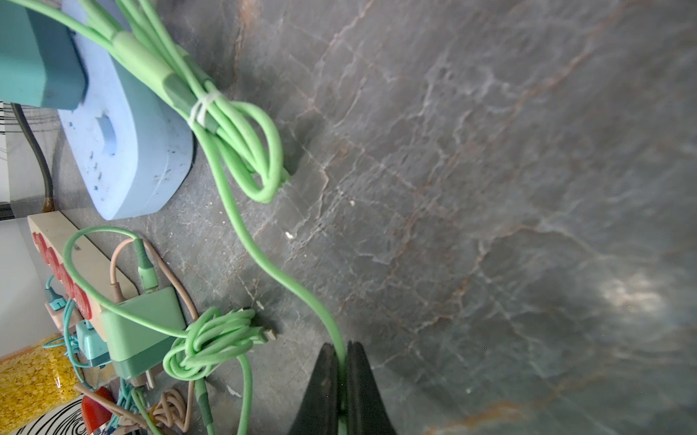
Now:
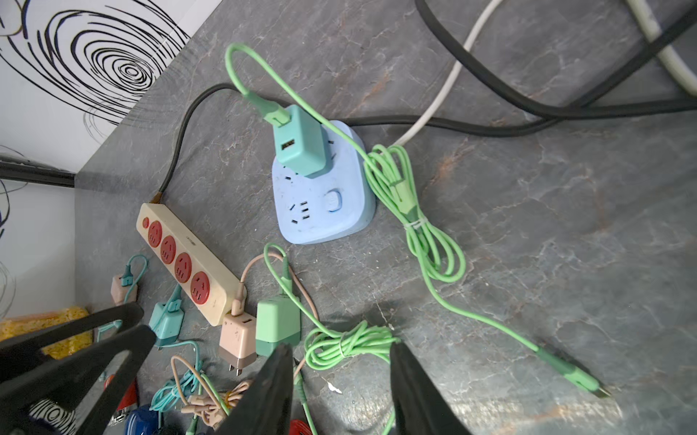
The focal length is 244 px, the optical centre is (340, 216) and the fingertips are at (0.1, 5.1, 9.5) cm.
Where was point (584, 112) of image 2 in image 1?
out of view
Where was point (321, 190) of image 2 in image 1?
[93, 123]
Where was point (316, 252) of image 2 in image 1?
[168, 222]
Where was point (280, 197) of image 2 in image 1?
[77, 158]
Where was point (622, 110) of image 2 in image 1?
out of view
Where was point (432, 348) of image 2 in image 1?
[310, 328]
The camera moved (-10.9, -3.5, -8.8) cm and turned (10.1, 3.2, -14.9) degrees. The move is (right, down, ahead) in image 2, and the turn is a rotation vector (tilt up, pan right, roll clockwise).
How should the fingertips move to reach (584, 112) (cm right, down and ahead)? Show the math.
Same point in image 1: out of view, so can't triangulate
Depth ≈ 14.9 cm
Right of the camera ≈ 14.9 cm
Down from the camera ≈ -5.9 cm
Offset = (right, down, depth) - fingertips = (14.9, -5.9, 14.9) - (0.1, 5.1, 9.5) = (14.8, -11.0, 5.4) cm
Between the fingers? no
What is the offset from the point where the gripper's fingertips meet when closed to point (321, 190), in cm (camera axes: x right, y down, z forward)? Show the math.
Same point in image 1: (93, 123)
Lens distortion: small
Corrected for the turn = (93, 123) rotated by (-10.1, -3.2, 14.9) degrees = (110, 106)
Disparity in x = 110 - 321 = -211 px
Pixels from centre = 110 - 340 = -230 px
Depth = (focal length × move right - pixels from centre × move ahead) / disparity = (244 × (-10.9) - (-230) × (-8.8)) / (-211) = (-2659.6 - 2024) / (-211) = -4683.6 / (-211) = 22.2 cm
Right of the camera ≈ -1.8 cm
Down from the camera ≈ -2.2 cm
Offset = (right, down, depth) - fingertips = (-1.8, -2.2, 22.2) - (0.1, 5.1, 9.5) = (-1.9, -7.3, 12.7) cm
Between the fingers? no
